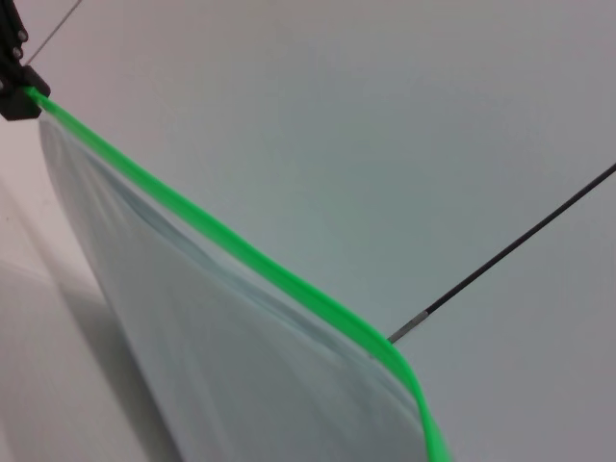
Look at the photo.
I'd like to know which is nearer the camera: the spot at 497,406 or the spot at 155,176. spot at 497,406
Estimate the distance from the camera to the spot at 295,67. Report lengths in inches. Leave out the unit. 17.9
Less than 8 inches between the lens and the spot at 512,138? No
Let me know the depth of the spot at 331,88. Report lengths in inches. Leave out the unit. 17.4
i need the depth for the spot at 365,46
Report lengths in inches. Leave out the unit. 17.1
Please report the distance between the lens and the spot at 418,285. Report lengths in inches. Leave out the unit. 15.8
